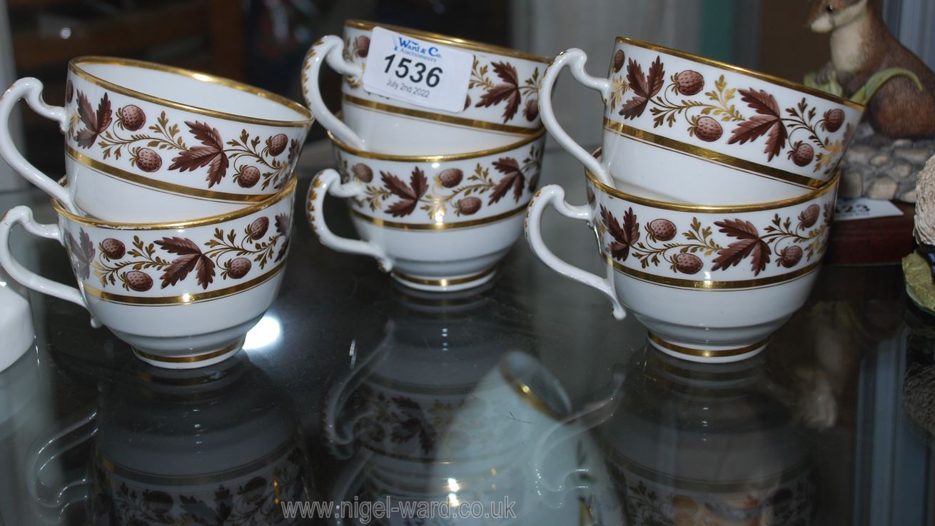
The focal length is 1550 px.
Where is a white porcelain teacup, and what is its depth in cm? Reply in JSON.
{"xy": [705, 127], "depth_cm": 50.4}
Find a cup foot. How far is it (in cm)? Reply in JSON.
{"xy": [707, 350], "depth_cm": 53.7}
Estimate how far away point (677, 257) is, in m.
0.51
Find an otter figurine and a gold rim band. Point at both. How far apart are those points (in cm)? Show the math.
Otter figurine: at (874, 57), depth: about 59.9 cm
Gold rim band: at (741, 71), depth: about 49.8 cm
Difference across the image: about 7.4 cm
Depth difference = 59.9 - 49.8 = 10.1 cm
Straight-line distance = sqrt(difference across the image^2 + depth difference^2) = sqrt(7.4^2 + 10.1^2) = 12.5 cm
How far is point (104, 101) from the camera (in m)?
0.51
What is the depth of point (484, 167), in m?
0.58
